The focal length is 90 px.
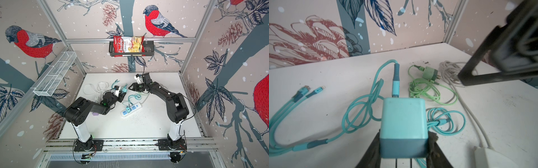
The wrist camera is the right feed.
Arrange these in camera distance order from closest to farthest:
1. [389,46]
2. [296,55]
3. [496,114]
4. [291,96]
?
[291,96] < [496,114] < [296,55] < [389,46]

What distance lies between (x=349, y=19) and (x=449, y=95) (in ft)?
1.354

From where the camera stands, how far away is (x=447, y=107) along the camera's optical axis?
0.822 feet

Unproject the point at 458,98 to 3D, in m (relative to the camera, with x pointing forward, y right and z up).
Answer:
(0.282, 0.167, -0.047)

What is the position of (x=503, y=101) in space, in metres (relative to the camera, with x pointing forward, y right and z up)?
(0.303, 0.322, -0.058)

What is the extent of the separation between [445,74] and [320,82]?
39.3cm

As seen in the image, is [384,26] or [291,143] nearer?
[291,143]

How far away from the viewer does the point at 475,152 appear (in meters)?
0.177

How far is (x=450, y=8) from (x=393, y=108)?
722 mm

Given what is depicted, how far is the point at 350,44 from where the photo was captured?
0.371 meters

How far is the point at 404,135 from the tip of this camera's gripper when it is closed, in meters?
0.021

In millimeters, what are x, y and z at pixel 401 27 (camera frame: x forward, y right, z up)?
(462, -8, 248)

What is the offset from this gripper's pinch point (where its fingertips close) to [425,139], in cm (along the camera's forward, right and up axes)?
(-1.8, 1.9, 0.7)

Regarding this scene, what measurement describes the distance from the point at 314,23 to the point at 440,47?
576mm

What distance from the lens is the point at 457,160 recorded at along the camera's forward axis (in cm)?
16.8

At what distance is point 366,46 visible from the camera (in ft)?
1.346

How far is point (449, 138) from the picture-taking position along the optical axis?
194 millimetres

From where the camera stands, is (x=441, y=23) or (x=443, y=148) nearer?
(x=443, y=148)

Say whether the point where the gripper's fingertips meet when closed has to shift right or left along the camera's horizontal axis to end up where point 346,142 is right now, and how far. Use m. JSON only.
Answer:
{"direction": "left", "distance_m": 0.096}

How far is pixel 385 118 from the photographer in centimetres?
8.0

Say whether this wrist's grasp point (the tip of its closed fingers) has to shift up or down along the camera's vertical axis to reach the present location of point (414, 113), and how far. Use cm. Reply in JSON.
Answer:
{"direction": "up", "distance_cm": 2.5}

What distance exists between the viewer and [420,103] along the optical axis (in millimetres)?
86

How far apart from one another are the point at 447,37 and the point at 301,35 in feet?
2.527

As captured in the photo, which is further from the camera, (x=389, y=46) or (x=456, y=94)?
(x=389, y=46)

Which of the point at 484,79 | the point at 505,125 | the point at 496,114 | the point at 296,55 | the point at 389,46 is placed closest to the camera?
the point at 484,79

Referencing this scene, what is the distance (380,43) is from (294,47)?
0.918 ft

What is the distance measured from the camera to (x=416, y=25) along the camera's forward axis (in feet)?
1.657
